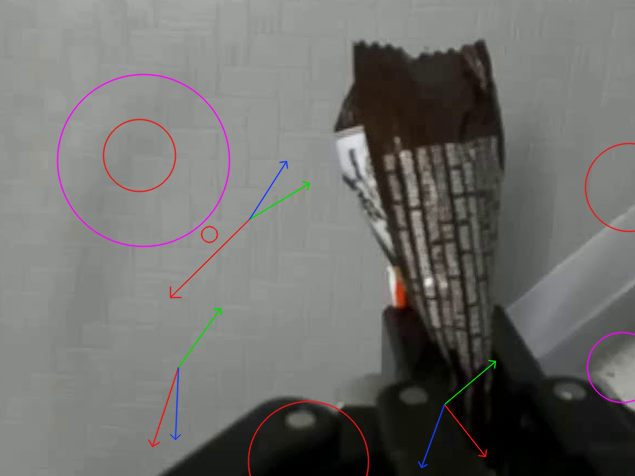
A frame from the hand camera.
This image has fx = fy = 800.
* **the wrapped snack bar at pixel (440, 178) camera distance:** 14.2 cm
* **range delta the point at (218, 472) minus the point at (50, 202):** -11.9 cm
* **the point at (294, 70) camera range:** 21.2 cm
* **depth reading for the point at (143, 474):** 24.3 cm
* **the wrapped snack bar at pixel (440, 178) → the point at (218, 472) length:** 6.5 cm
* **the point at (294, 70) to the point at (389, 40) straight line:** 2.6 cm
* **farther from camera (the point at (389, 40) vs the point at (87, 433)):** the point at (87, 433)
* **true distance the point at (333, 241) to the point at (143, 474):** 9.5 cm
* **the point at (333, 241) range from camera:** 22.1 cm
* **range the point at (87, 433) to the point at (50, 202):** 7.2 cm
